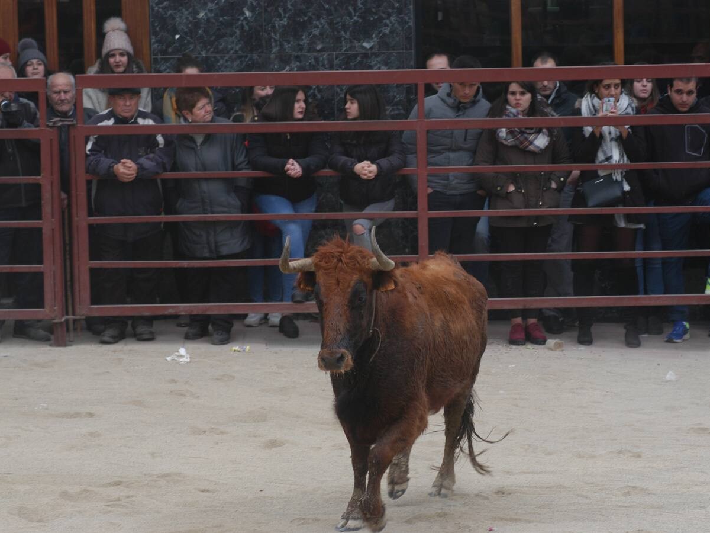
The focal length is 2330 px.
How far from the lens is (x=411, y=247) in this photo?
2114 centimetres

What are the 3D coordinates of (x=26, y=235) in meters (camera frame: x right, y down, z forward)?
(-2.70, -0.26, 19.18)

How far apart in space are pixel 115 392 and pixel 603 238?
5089 mm

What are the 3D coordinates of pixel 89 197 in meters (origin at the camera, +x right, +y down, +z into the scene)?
(-2.19, -0.57, 19.22)

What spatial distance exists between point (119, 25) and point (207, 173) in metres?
2.50

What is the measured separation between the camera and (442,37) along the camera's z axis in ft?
70.3

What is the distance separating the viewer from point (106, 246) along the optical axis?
19.2 metres

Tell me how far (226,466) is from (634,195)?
22.1ft

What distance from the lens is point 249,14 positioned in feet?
69.0

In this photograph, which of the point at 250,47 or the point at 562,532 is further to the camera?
the point at 250,47

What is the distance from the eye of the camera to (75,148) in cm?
1881

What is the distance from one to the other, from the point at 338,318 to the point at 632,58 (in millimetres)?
11399

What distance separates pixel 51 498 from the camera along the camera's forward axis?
12.1m

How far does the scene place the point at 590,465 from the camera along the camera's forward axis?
1353 centimetres

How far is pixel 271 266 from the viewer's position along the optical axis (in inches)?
771

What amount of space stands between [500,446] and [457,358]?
2106mm

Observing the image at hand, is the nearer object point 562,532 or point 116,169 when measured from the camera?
point 562,532

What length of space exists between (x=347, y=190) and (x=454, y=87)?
124 cm

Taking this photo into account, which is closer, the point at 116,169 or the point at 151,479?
the point at 151,479

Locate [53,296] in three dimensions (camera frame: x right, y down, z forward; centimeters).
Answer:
(-244, 24, 1886)

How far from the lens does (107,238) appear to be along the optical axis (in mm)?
19187
